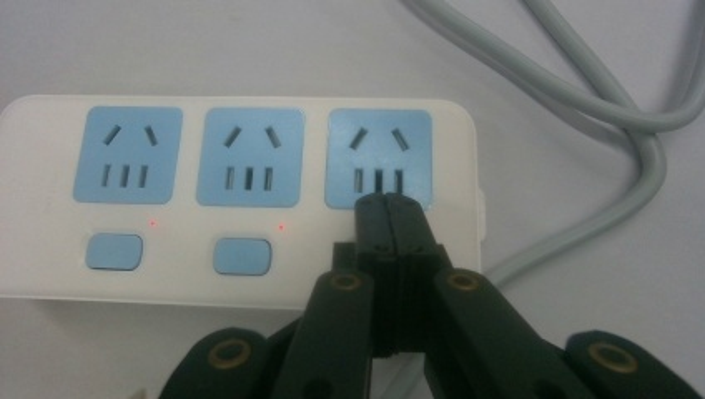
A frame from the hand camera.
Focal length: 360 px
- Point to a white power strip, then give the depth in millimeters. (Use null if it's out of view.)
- column 241, row 203, 116 mm
